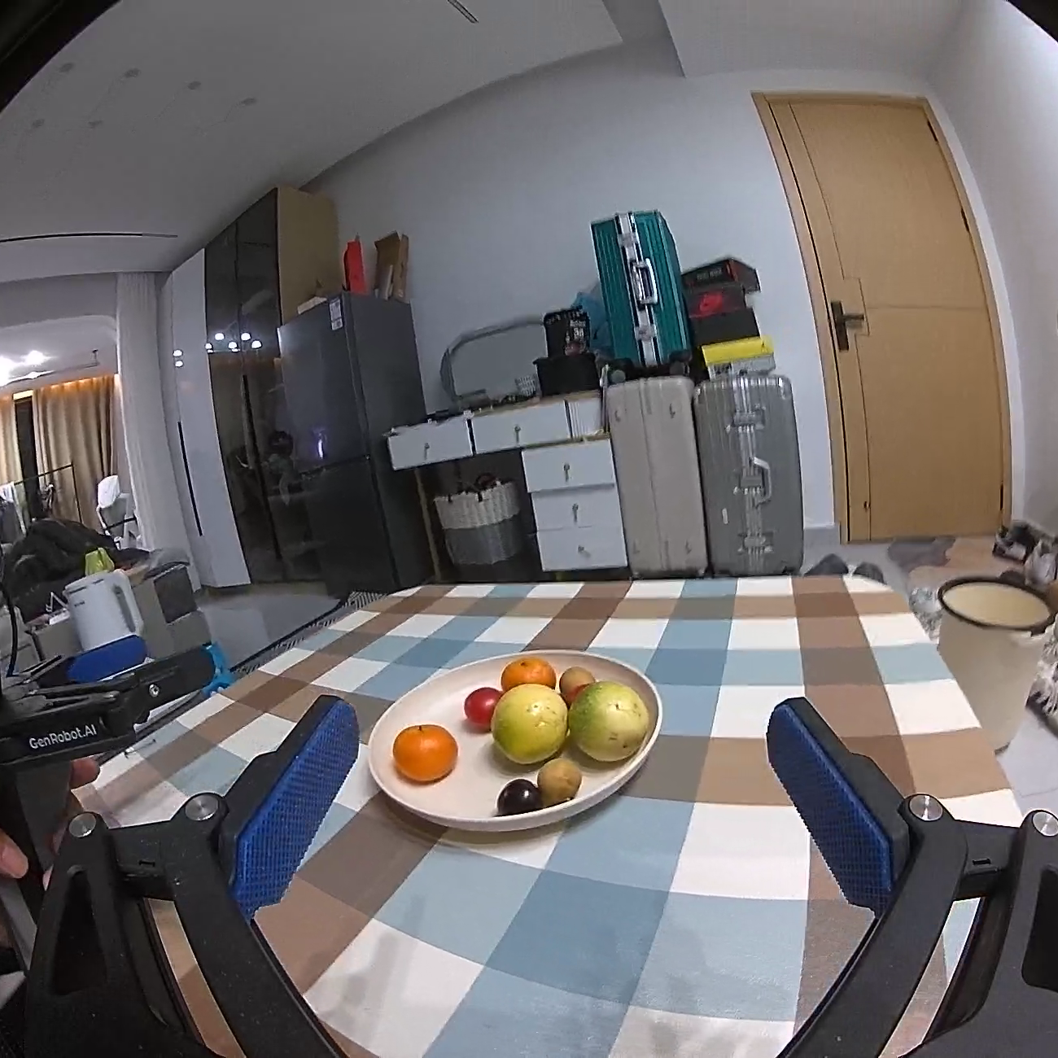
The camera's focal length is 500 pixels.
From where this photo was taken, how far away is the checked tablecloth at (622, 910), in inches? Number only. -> 7.5
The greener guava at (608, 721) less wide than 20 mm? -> no
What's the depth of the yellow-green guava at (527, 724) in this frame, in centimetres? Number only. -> 28.7
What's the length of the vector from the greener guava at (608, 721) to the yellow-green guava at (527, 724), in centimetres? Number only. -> 4.8
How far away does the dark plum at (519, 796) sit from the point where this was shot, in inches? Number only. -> 9.7
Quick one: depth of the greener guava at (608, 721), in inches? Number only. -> 11.0
